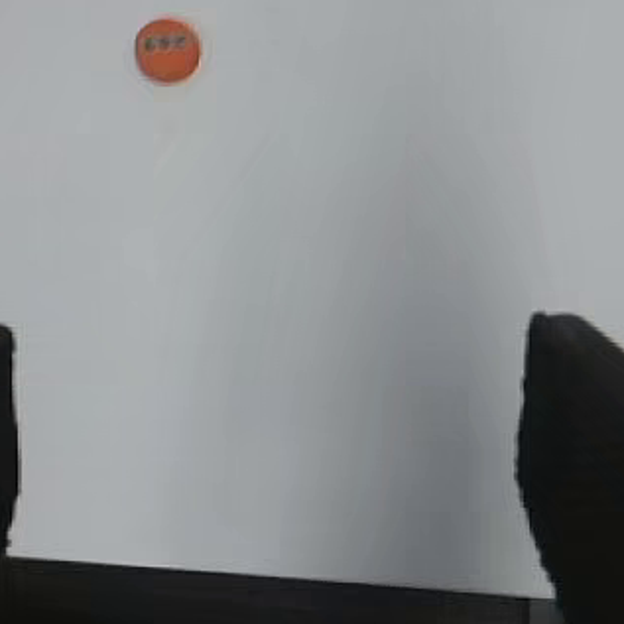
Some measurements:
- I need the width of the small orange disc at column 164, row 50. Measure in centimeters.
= 3.1
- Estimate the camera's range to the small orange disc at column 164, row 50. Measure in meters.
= 0.445
